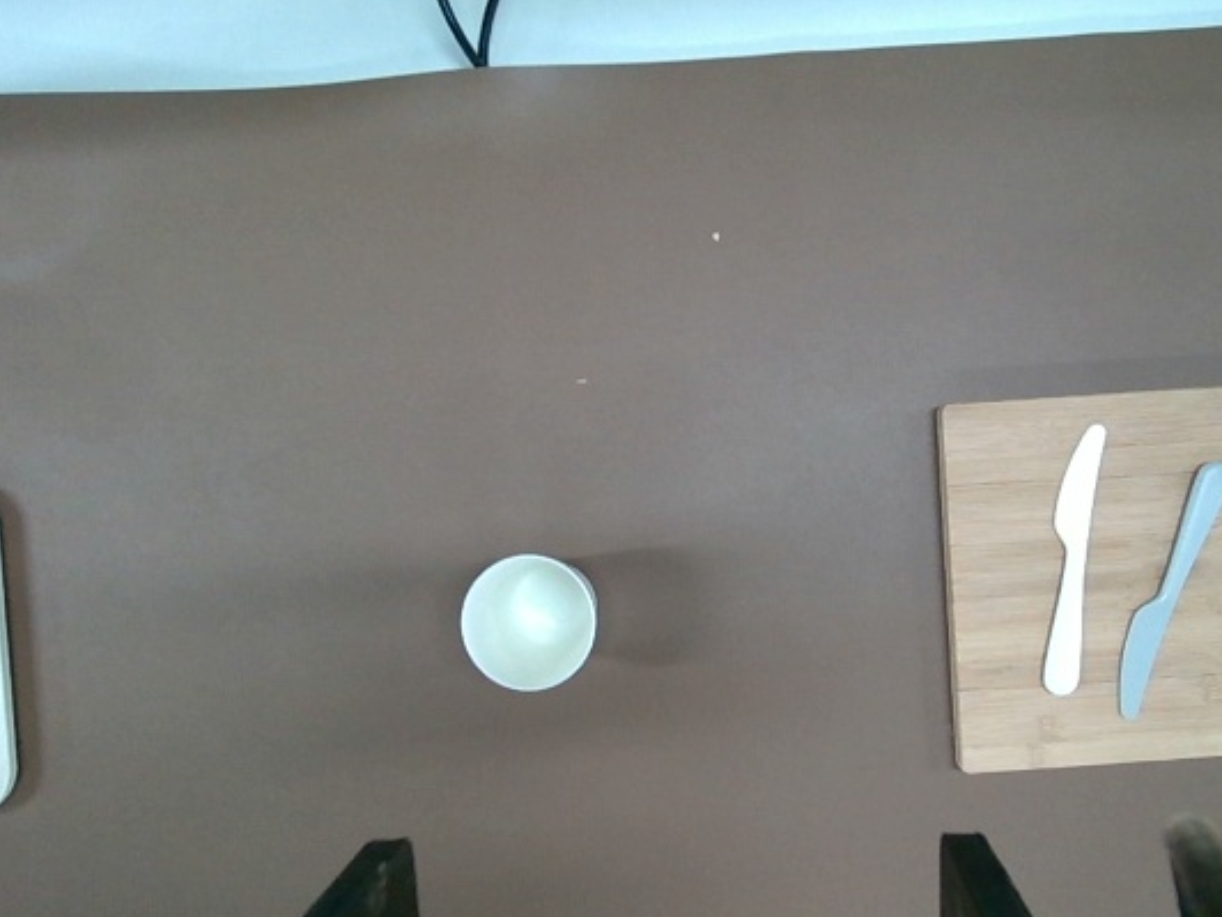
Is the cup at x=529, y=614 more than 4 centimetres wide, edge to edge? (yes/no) yes
